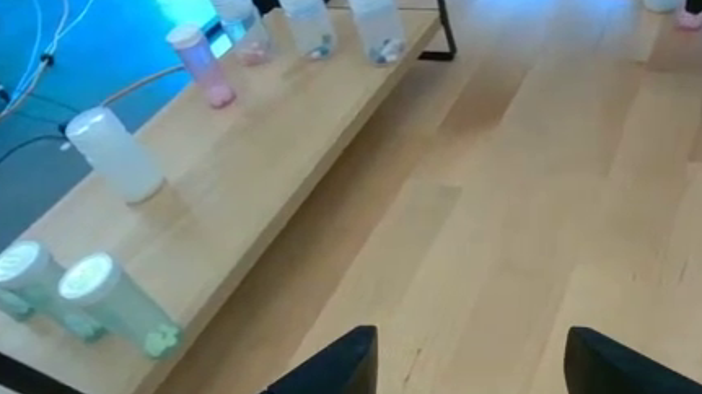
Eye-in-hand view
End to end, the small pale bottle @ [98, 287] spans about 0.067 m.
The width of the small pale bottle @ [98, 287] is 0.027 m.
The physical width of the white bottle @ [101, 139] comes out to 0.034 m.
